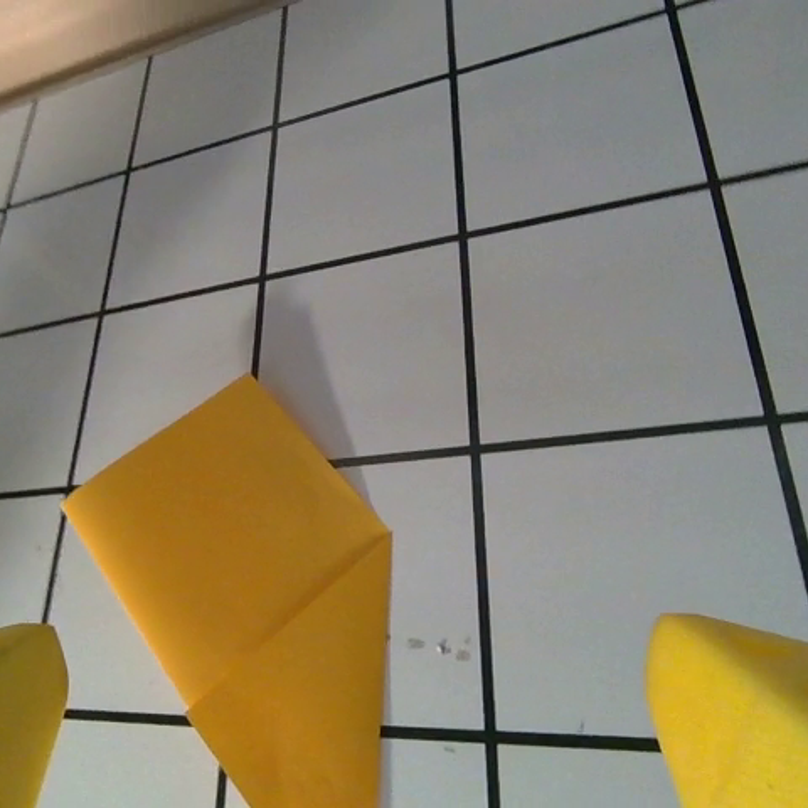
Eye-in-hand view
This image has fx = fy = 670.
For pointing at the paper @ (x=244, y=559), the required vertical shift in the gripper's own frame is down.
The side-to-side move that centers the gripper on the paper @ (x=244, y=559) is 0.038 m to the left.
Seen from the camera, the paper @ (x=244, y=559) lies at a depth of 0.256 m.
